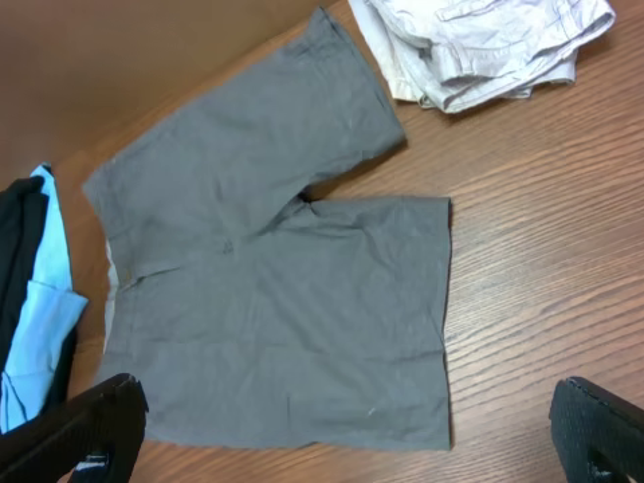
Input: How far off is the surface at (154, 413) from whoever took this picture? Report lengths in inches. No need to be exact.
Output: 24 inches
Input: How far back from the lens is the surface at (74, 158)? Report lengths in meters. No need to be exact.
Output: 0.85 meters
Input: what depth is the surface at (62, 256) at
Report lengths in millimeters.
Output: 775 millimeters
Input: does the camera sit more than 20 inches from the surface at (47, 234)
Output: Yes
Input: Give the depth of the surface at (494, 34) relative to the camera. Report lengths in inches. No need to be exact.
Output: 20 inches
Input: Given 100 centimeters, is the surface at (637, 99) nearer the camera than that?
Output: Yes
